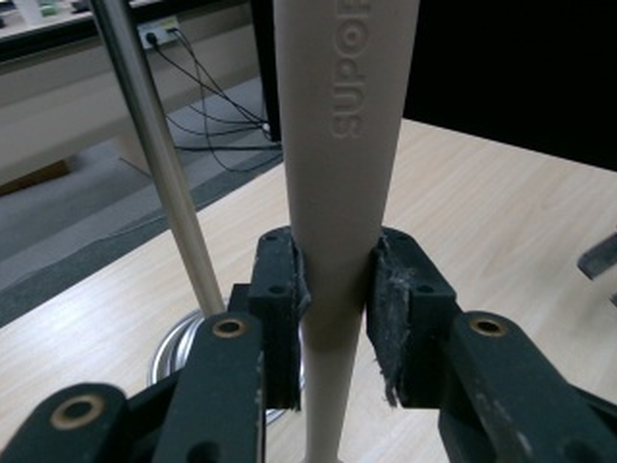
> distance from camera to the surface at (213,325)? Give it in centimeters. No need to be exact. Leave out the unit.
7
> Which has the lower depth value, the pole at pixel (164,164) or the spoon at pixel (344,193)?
spoon
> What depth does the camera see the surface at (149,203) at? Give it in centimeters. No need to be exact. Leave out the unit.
176
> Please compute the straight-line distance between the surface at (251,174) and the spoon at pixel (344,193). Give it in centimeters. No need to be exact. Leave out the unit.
180
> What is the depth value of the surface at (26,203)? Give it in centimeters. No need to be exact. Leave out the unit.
184
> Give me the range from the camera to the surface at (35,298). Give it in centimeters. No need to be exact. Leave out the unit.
135
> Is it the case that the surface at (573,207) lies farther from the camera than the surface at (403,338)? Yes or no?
Yes.
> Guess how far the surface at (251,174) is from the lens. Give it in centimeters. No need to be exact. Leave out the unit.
184
